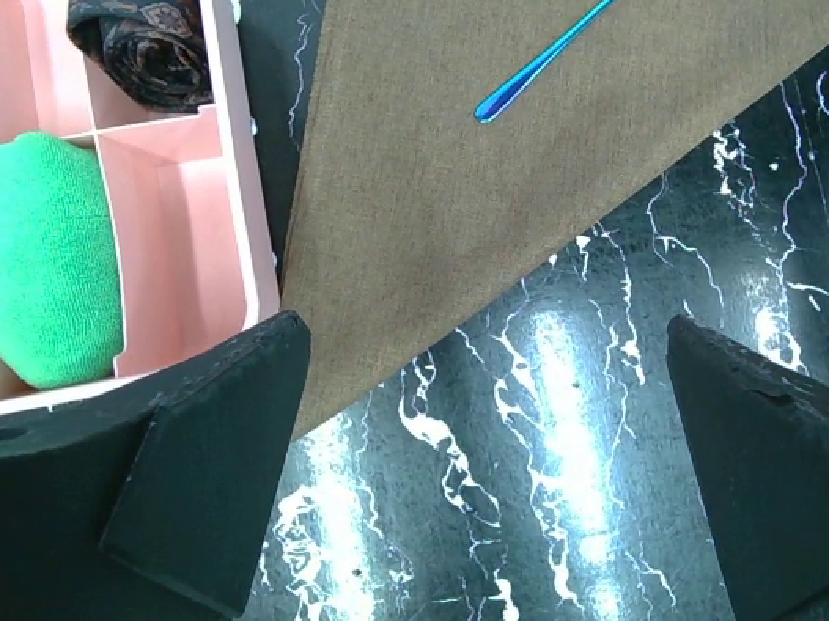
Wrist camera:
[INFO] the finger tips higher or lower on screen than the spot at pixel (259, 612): higher
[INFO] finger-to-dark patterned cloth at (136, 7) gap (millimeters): 232
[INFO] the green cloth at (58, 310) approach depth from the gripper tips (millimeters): 63
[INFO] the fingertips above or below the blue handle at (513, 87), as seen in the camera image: below
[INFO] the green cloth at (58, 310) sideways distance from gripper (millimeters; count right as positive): -185
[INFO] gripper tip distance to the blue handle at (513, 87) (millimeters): 252
